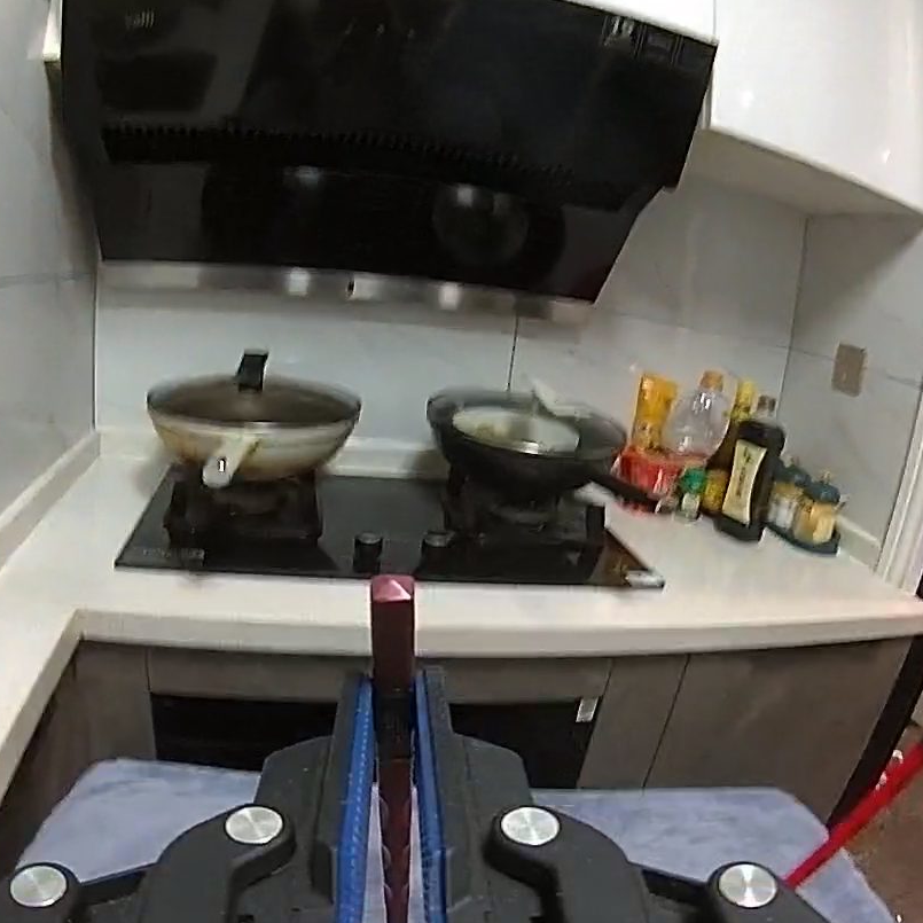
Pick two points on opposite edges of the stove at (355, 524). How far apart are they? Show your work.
Physical size ≈ 71.9 cm
Opposite edges: (142, 517), (611, 534)
Size in the image = √((611 − 142)² + (534 − 517)²) = 469 px
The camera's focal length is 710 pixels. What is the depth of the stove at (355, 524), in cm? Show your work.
Depth = focal length × physical size ÷ size in the image = 710 × 71.9 ÷ 469 = 108.8 cm
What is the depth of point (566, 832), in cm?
7.5
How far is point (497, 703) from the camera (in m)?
0.885
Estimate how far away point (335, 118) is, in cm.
85.4
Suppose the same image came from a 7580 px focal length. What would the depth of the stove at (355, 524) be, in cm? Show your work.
Depth = focal length × physical size ÷ size in the image = 7580 × 71.9 ÷ 469 = 1162.1 cm
